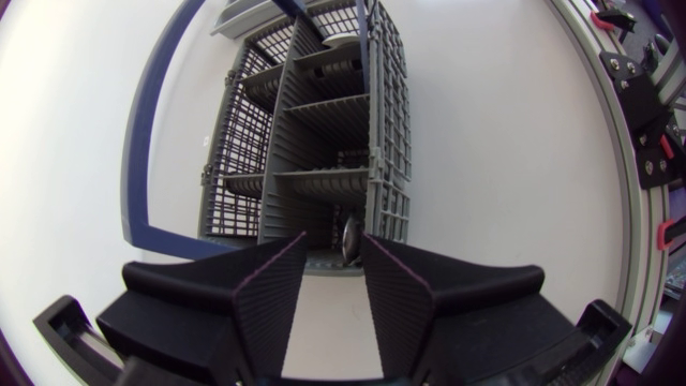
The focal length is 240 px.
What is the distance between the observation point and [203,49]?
1.818 ft

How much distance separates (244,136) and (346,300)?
201 mm

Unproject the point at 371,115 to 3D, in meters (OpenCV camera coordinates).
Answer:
(0.022, -0.035, 0.137)

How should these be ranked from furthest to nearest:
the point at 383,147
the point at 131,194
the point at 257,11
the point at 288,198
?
the point at 257,11
the point at 288,198
the point at 383,147
the point at 131,194

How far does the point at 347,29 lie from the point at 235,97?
135 mm

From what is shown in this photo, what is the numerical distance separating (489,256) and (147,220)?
25.1cm

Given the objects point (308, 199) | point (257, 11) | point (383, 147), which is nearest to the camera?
point (383, 147)

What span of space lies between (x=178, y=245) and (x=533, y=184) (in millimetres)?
277

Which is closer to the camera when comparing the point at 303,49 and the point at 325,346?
the point at 303,49

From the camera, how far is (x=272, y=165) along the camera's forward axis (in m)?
0.17

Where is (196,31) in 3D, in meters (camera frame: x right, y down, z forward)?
(-0.477, -0.503, 0.645)

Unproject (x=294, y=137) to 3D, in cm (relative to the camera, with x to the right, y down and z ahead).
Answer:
(-3.0, -2.9, 18.7)

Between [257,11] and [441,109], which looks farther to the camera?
[257,11]

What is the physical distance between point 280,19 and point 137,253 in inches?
24.61

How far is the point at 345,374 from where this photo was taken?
206 millimetres

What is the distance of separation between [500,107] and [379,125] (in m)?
0.17

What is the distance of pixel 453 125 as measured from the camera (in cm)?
22.5

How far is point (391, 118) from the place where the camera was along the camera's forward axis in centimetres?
15.9

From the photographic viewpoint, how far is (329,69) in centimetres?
19.6

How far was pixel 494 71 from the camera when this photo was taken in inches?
8.43

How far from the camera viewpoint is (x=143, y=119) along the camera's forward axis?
0.08m

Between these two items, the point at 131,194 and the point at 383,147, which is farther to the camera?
the point at 383,147

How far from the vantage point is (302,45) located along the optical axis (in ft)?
0.67
